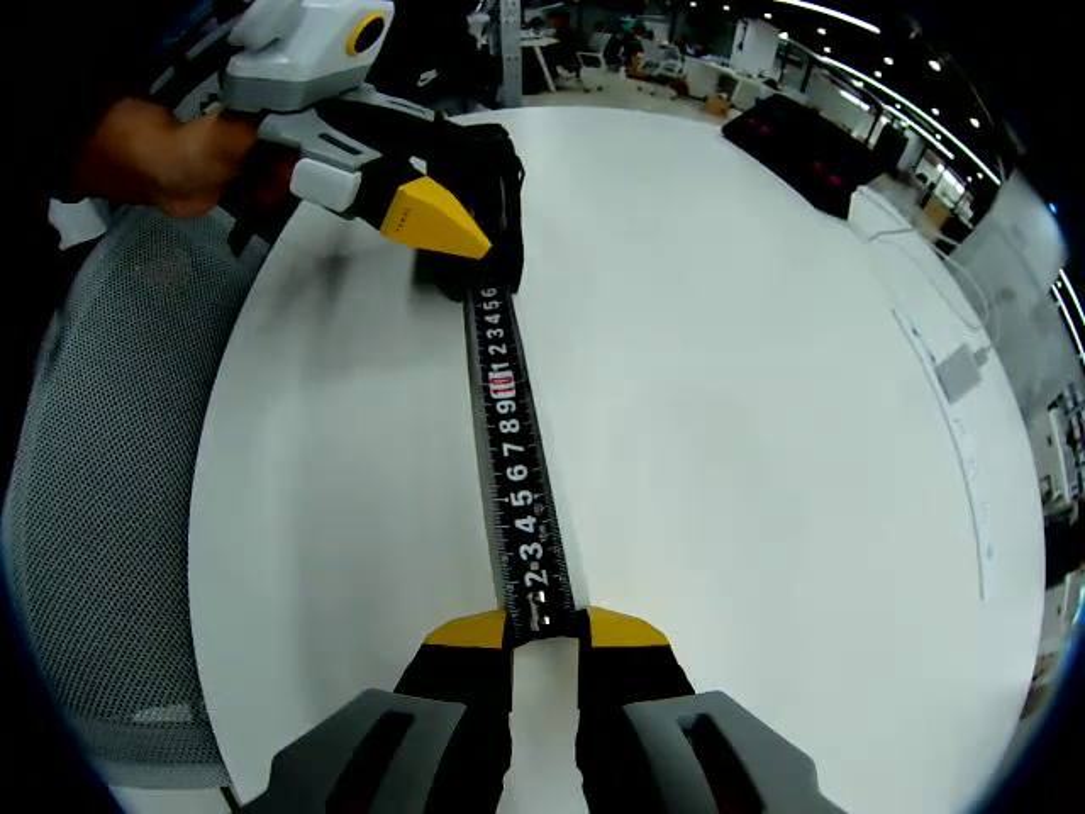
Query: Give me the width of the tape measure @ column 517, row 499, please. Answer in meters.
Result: Something like 0.024 m.
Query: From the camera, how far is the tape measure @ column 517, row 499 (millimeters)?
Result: It's 122 mm away.
